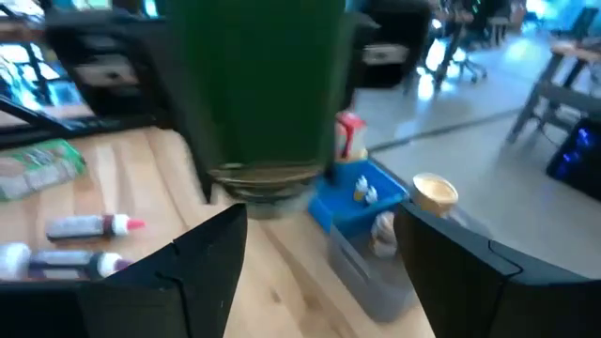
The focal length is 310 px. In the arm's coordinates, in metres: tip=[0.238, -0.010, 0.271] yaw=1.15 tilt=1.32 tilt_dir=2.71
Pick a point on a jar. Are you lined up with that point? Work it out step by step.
Jar: pixel (264, 94)
Spot straight below the gripper: (329, 219)
Offset right in the picture ~ -0.022 m
Offset up in the picture ~ 0.001 m
Picture right, in the arm's axes = (cos(yaw), sin(yaw)) = (cos(1.15), sin(1.15)) = (0.408, 0.913)
Picture up, in the arm's axes = (-sin(yaw), cos(yaw)) = (-0.913, 0.408)
Move = offset right * picture right + offset up * picture up = -0.022 * (0.408, 0.913) + 0.001 * (-0.913, 0.408) = (-0.010, -0.020) m
Goal = tip + move = (0.238, -0.010) + (-0.010, -0.020) = (0.228, -0.030) m
Distance to move = sqrt((-0.010)**2 + (-0.020)**2) = 0.022 m
Lined up (within 0.02 m)? 0.022 >= 0.02, so no
